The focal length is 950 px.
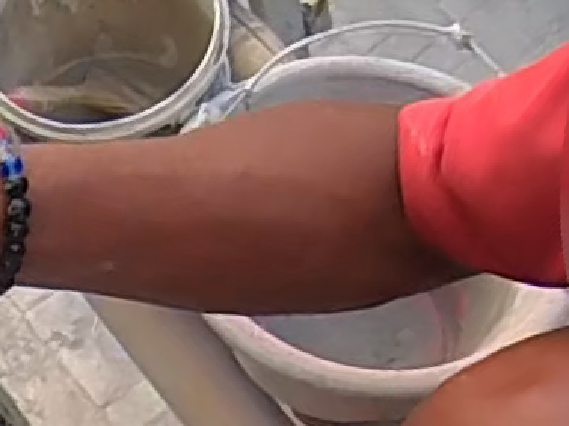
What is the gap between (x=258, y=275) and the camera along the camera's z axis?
0.373 m

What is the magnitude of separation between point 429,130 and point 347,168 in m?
0.035

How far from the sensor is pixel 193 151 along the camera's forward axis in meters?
0.348

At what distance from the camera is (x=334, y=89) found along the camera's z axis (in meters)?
0.669

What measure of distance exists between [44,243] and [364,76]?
0.396 metres

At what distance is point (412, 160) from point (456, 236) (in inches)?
1.36

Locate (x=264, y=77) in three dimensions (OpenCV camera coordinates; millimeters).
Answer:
(-13, -91, 641)

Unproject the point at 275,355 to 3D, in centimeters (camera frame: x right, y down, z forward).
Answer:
(-0.6, 7.7, 52.5)

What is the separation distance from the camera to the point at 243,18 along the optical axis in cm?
87.7

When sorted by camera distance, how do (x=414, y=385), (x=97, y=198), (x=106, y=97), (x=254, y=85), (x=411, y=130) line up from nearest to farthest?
(x=97, y=198), (x=411, y=130), (x=414, y=385), (x=254, y=85), (x=106, y=97)

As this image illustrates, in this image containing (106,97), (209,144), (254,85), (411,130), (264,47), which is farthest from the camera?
(264,47)

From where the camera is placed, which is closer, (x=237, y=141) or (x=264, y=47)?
(x=237, y=141)

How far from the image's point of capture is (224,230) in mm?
351

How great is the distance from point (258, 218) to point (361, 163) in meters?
0.052

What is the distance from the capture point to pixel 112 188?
1.059 feet

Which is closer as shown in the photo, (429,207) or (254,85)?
(429,207)

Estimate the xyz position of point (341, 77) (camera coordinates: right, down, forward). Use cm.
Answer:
(3.8, -9.3, 66.7)

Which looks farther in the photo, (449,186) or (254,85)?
(254,85)

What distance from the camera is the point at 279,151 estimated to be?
0.367 metres

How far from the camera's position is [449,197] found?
0.368 metres

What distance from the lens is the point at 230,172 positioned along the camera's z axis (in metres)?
0.349

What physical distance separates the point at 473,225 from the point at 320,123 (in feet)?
0.233

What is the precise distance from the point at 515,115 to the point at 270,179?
88 millimetres
